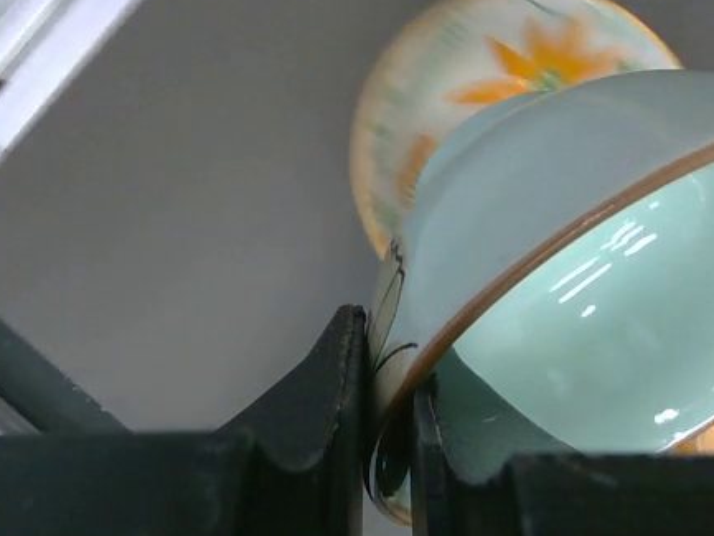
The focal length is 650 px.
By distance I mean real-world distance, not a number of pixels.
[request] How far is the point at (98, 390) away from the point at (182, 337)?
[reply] 0.045 metres.
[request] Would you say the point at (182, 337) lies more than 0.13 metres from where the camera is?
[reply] Yes.
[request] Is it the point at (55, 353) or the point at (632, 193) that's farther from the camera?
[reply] The point at (55, 353).
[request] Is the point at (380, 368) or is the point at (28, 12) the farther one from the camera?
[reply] The point at (28, 12).
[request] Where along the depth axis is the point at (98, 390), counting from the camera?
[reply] 0.292 metres.
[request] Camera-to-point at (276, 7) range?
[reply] 0.273 metres.
